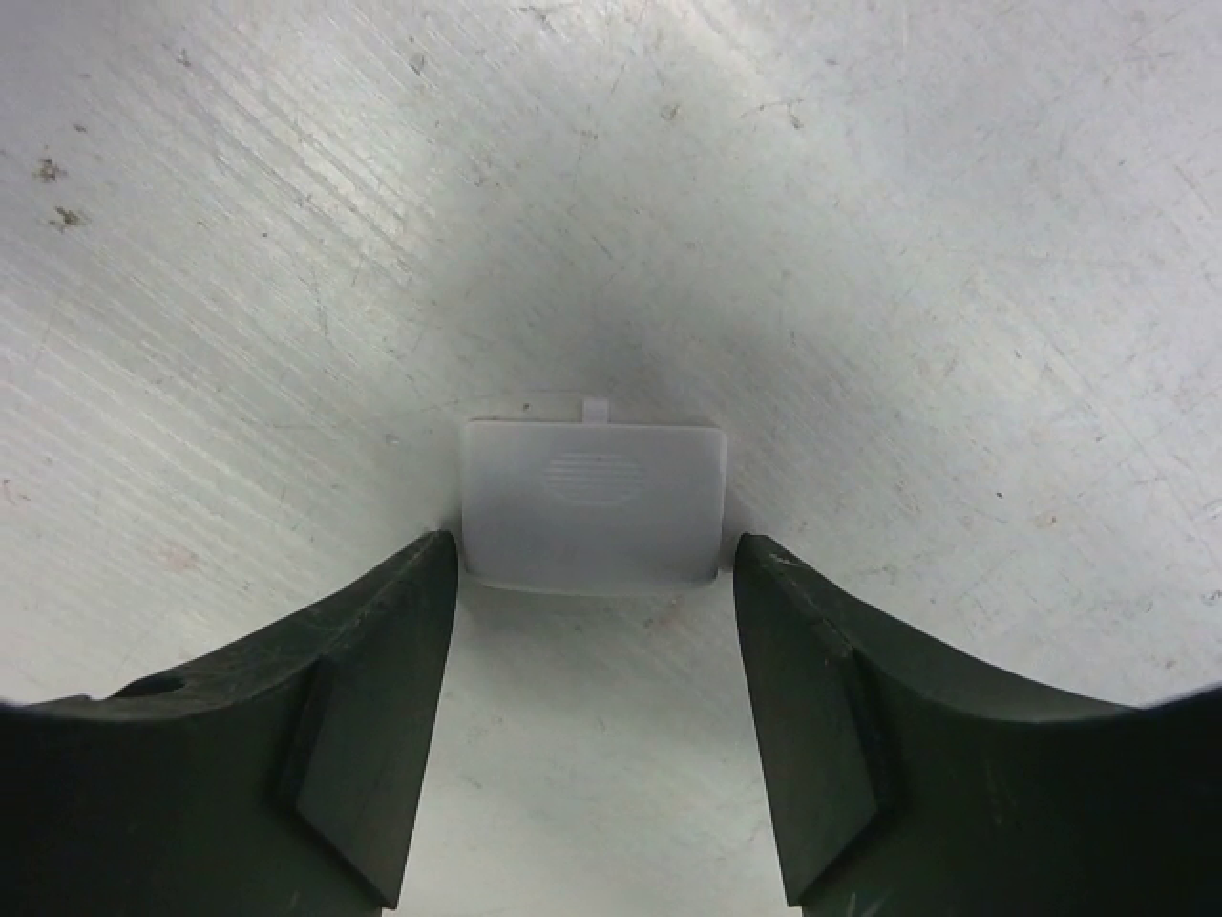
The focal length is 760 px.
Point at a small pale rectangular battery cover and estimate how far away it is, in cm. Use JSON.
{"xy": [592, 507], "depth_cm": 14.7}
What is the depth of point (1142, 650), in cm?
16.0
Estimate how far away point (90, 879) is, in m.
0.050
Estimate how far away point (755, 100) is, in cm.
11.8
